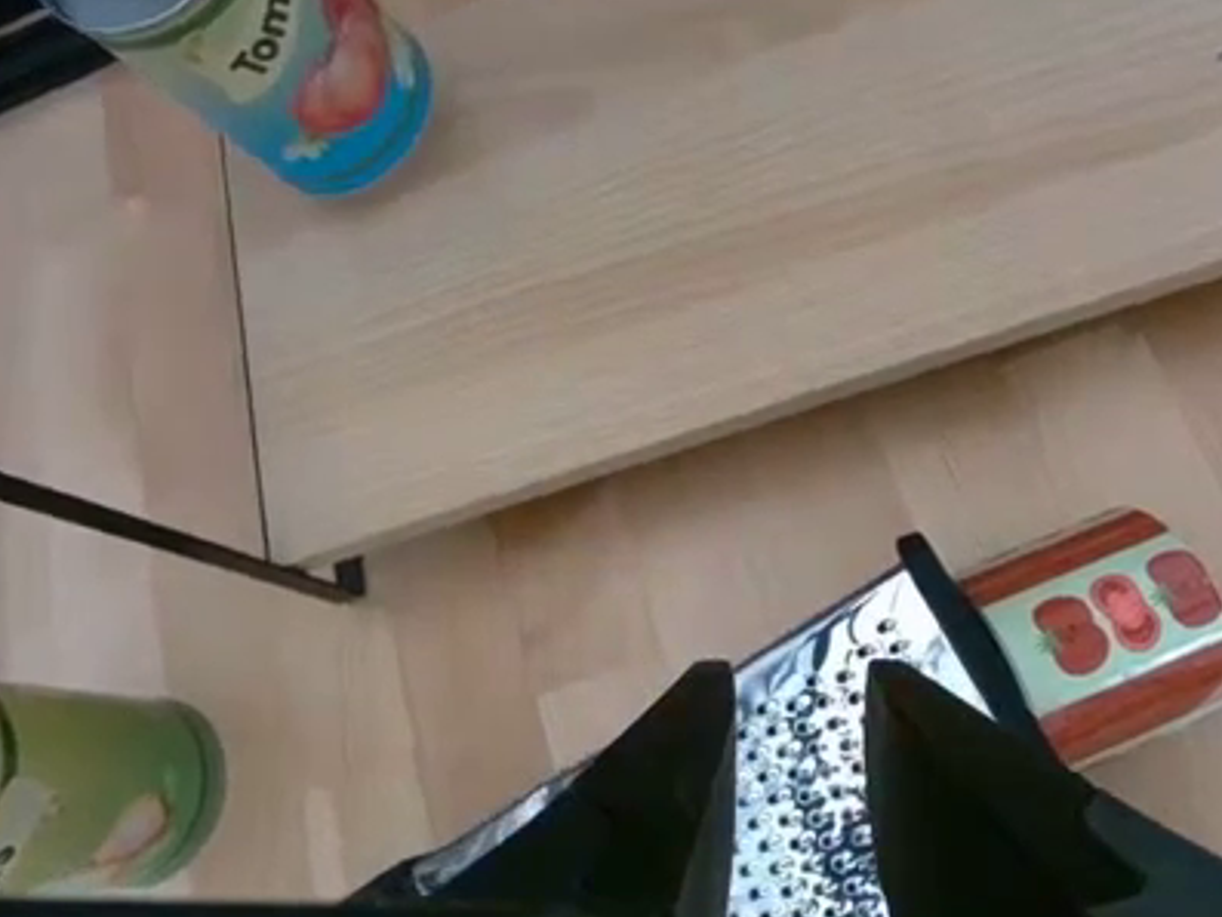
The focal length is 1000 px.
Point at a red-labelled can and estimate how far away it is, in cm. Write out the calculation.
Pixel: (1100, 604)
Endpoints: (1063, 534), (1161, 729)
Size in the image = √((1161 − 1063)² + (729 − 534)²) = 218 px
True size ≈ 5.5 cm
Distance from the camera = focal length × true size / size in the image = 1000 × 5.5 / 218 = 25.2 cm
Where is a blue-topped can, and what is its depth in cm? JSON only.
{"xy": [266, 38], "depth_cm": 27.6}
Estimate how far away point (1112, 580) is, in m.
0.252
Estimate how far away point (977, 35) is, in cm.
32.6
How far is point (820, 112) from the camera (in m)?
0.331
